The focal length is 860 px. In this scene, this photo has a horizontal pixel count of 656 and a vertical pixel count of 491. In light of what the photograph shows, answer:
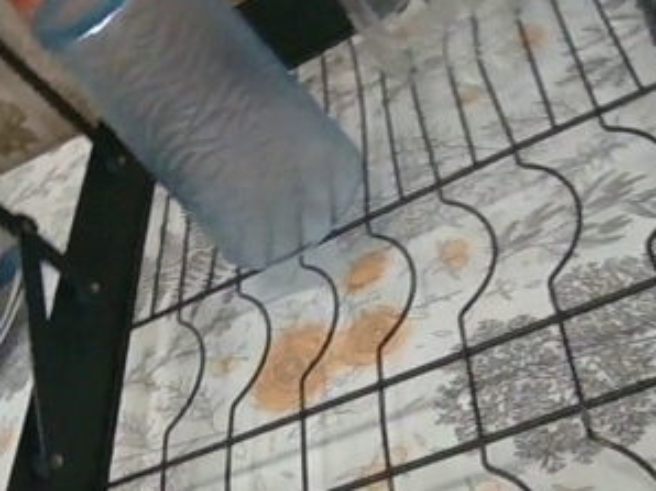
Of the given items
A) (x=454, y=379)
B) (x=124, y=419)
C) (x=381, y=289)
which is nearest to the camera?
(x=454, y=379)

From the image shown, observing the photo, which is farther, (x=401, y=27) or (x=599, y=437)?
(x=401, y=27)

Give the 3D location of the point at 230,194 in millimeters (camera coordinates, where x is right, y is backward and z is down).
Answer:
(-43, -378, -22)

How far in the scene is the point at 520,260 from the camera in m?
0.356

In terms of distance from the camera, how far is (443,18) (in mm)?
454

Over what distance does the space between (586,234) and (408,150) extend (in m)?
0.120

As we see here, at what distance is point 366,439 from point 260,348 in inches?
3.38

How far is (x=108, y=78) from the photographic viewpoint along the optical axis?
0.336m

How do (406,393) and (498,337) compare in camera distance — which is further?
(406,393)

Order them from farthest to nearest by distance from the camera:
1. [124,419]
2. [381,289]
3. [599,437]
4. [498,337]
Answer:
1. [124,419]
2. [381,289]
3. [498,337]
4. [599,437]

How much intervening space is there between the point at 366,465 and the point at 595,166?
15.7cm

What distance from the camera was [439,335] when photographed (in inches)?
14.01

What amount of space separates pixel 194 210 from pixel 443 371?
13.7 cm

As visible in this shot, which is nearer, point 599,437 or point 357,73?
point 599,437

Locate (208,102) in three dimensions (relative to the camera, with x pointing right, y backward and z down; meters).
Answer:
(-0.048, -0.347, -0.057)

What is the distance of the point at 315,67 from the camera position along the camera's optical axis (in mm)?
534

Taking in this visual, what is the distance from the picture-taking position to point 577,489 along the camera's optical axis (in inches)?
11.14

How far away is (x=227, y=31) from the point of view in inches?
13.79

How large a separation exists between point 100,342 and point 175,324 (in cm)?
4.3

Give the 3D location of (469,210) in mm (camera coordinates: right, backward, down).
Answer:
(63, -389, -15)

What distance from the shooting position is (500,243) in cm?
36.8

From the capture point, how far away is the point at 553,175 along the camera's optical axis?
0.374 meters

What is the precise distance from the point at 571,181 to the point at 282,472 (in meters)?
0.172
